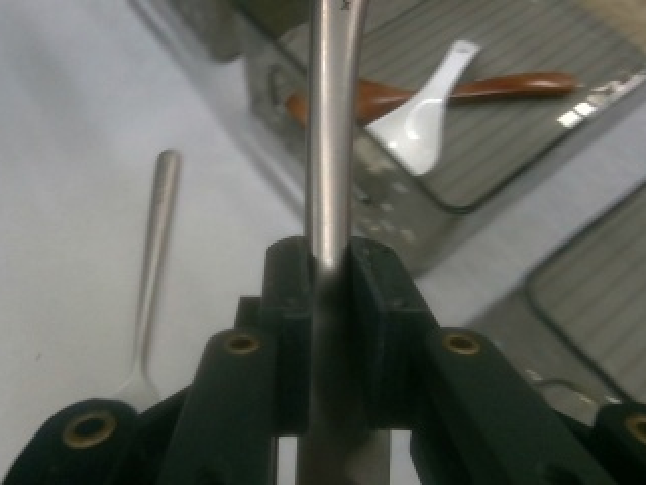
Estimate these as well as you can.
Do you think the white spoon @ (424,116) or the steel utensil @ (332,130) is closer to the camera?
The steel utensil.

